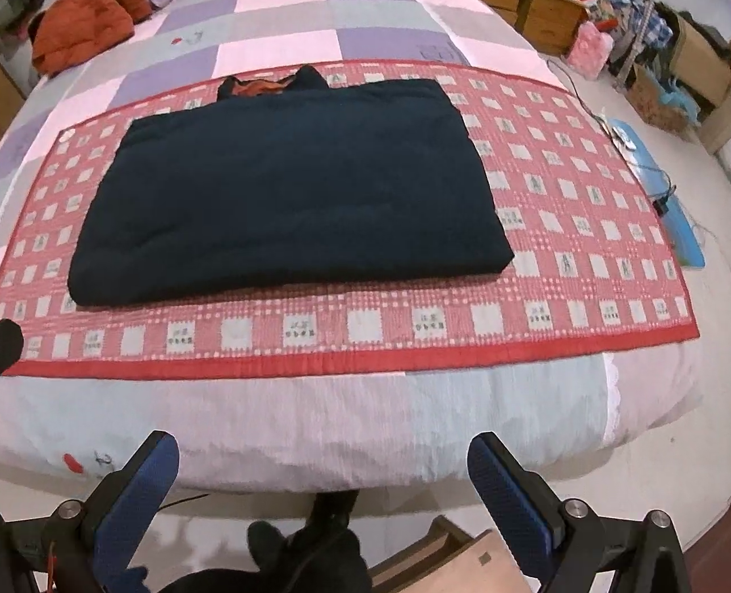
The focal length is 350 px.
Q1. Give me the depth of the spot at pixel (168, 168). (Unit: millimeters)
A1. 465 millimeters

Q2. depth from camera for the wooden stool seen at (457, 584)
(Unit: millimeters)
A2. 450 millimeters

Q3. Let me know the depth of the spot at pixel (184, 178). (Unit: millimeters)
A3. 458 millimeters

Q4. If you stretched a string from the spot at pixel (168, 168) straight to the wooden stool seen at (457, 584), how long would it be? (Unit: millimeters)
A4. 867 millimeters

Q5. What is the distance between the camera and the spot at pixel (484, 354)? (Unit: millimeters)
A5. 430 millimeters

